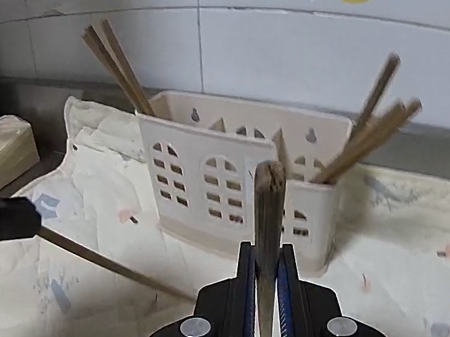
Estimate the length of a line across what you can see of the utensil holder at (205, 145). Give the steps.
Physical size ≈ 15.5 cm
Edge pixels: (222, 252), (248, 100)
Size in the image = sqrt((248 - 222)^2 + (252 - 100)^2) = 154 px
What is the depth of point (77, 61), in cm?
51.3
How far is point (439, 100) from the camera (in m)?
0.374
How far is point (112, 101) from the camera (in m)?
0.487
